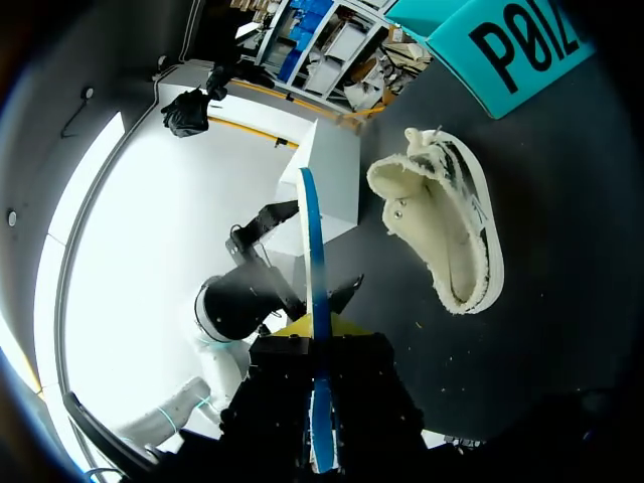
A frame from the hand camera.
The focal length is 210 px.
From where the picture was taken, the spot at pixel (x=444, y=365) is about 19.4 centimetres away.
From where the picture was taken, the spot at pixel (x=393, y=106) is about 44.4 centimetres away.
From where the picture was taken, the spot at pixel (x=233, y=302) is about 20.2 centimetres away.
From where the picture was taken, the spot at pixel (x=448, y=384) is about 17.6 centimetres away.
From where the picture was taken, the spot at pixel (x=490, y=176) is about 19.9 centimetres away.
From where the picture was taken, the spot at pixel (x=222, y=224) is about 152.0 centimetres away.
